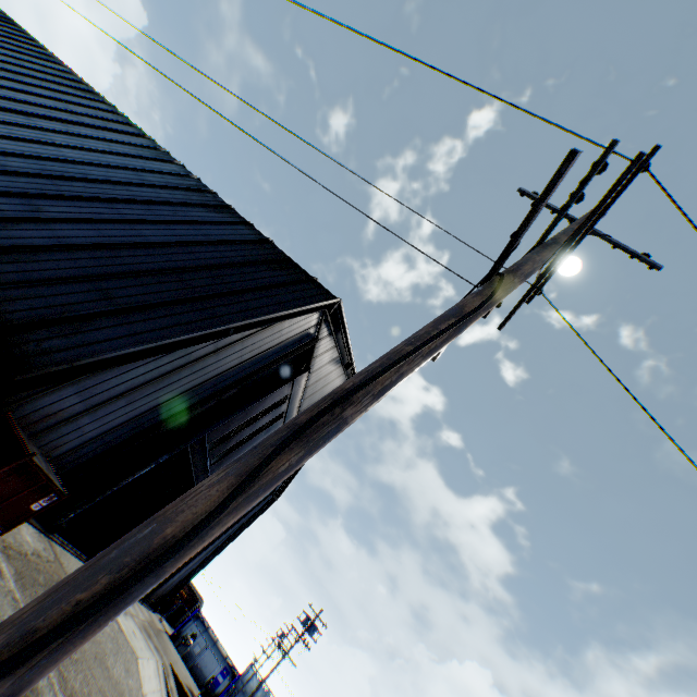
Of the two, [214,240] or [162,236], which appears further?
[214,240]

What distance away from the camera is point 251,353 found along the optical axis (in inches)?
484

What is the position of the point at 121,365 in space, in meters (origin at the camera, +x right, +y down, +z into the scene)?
(-5.39, 0.40, 8.27)

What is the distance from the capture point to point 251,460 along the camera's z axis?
1.51 meters

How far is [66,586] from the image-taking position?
1.11m

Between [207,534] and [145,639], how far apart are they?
66.6 ft

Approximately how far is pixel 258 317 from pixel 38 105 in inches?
625

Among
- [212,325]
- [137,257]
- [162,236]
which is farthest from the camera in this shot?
[162,236]

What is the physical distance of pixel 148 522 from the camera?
1.30m

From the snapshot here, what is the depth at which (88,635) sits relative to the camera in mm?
1096

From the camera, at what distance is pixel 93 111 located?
18016 mm

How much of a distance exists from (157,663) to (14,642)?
2042 centimetres

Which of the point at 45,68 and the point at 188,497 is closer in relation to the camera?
the point at 188,497

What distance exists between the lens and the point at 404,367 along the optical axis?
7.01 feet

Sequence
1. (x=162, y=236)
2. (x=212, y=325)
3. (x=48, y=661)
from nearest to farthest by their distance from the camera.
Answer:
(x=48, y=661) < (x=212, y=325) < (x=162, y=236)

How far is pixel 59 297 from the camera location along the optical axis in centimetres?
823

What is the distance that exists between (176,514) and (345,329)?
1490cm

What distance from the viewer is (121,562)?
1.17 meters

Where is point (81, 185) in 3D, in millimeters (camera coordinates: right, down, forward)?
(-9410, -5730, 12266)

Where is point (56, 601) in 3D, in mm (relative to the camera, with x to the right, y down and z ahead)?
(-904, 783, 1077)

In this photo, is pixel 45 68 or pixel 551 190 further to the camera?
pixel 45 68

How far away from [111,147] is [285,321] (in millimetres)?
12043

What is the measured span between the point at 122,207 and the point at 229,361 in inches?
266
